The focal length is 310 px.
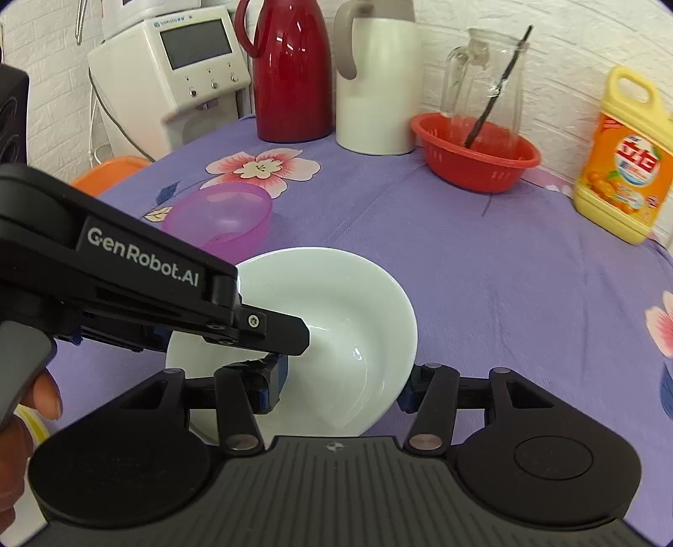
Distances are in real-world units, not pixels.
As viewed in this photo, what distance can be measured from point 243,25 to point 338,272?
0.43 meters

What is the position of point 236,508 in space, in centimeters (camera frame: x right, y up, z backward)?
(-1.6, -3.7, -3.8)

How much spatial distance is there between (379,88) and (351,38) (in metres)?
0.08

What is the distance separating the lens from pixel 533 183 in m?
0.39

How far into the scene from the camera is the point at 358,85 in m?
0.36

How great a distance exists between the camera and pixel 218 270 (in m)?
0.08

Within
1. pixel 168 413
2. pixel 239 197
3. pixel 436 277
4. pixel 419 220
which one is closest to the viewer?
pixel 168 413

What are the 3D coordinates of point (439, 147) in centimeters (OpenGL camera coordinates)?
(12.3, 15.2, -34.1)

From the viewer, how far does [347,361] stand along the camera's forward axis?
0.14m

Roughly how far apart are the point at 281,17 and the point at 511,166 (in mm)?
390

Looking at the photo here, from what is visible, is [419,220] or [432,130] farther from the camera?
[432,130]

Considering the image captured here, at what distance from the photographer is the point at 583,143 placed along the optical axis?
353 millimetres

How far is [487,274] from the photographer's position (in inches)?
10.20

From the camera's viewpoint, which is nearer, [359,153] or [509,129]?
[509,129]

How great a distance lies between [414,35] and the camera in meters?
0.33

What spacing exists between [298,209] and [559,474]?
318 millimetres

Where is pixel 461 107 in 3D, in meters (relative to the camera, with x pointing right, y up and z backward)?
(0.158, 0.212, -0.336)

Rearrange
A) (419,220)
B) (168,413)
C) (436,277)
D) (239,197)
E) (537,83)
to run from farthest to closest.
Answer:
(537,83) > (419,220) > (239,197) > (436,277) > (168,413)

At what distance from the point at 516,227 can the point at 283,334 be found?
310mm

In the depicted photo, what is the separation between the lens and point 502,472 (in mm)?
43

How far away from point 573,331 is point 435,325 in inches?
5.17

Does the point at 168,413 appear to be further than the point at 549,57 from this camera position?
No

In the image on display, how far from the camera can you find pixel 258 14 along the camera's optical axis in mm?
485
